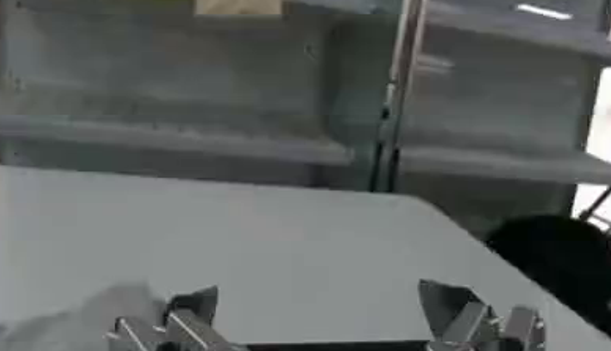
how far away is the surface at (318, 87) from the camera in this shot
a. 3.44 m
b. 15.92 m
c. 1.60 m
d. 7.40 m
-> c
Estimate depth: the surface at (8, 302).
a. 0.65 m
b. 0.18 m
c. 1.23 m
d. 0.34 m
-> d
Estimate the true distance between the surface at (358, 276) and the surface at (318, 87).
a. 1.19 m
b. 0.79 m
-> a
